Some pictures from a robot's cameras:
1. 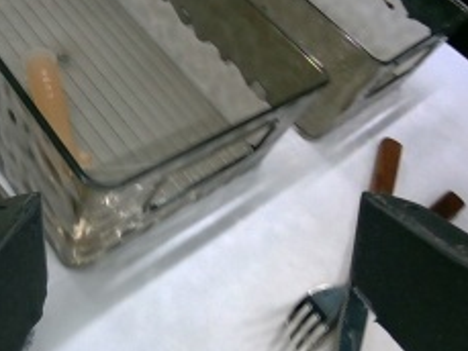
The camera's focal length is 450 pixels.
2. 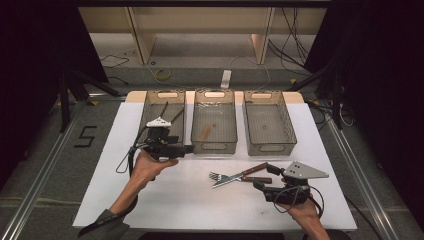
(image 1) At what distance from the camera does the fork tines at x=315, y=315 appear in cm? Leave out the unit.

24.8

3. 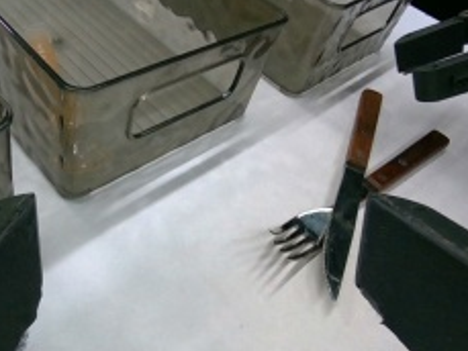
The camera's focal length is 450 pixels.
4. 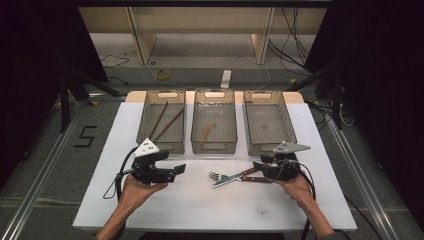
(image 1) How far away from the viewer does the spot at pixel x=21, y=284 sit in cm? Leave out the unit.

8.0

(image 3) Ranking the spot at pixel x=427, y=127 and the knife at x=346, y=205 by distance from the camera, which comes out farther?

spot at pixel x=427, y=127

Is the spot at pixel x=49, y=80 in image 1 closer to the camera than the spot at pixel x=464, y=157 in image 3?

yes

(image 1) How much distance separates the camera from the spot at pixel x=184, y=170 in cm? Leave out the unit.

19.0

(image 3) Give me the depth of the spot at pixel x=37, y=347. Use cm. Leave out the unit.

17.6

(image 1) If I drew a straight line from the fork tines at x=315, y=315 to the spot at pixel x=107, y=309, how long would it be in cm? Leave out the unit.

11.4

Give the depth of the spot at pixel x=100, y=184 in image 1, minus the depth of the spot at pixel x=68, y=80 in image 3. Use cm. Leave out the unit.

-13.8

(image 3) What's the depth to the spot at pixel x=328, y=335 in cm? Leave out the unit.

22.5

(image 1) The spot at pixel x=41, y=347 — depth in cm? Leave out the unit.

18.0

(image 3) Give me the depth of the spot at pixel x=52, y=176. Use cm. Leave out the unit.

22.7

